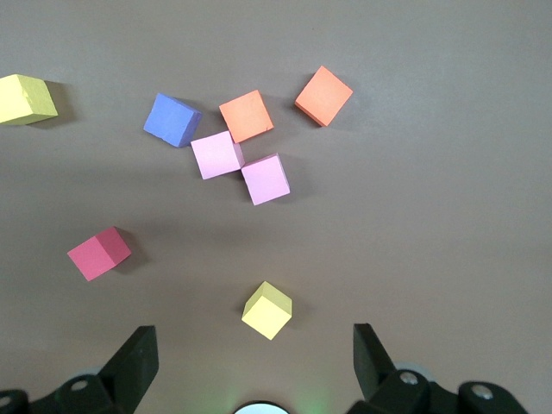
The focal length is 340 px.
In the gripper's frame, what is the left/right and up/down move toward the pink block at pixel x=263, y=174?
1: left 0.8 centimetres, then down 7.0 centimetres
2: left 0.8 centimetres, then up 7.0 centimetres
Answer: 2: left 0.8 centimetres, then up 7.0 centimetres
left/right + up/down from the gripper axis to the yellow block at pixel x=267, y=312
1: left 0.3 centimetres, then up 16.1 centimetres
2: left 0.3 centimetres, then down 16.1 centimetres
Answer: 2: left 0.3 centimetres, then down 16.1 centimetres
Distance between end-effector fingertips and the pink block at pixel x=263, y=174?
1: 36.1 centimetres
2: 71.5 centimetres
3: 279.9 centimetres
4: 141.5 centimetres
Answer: 1: 36.1 centimetres
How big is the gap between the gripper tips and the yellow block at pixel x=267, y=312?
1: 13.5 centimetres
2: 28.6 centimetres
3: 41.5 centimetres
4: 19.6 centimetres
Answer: 3: 41.5 centimetres
